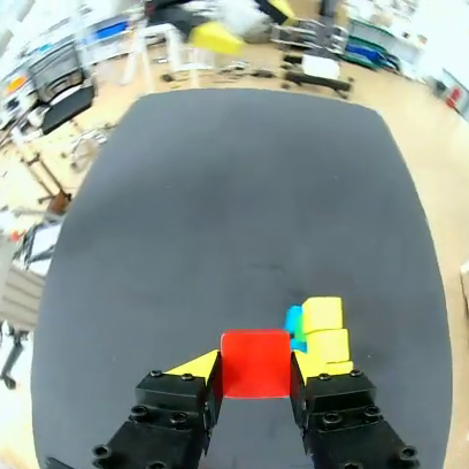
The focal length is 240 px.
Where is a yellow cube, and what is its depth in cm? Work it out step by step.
Location: (322, 310)
Opposite edges: (302, 314), (341, 314)
Apparent size = 341 − 302 = 39 px
True size ≈ 3.7 cm
Depth = focal length × true size / apparent size = 240 × 3.7 / 39 = 22.8 cm
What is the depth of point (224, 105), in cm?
46.9
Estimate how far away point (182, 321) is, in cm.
28.8
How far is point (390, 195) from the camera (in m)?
0.398
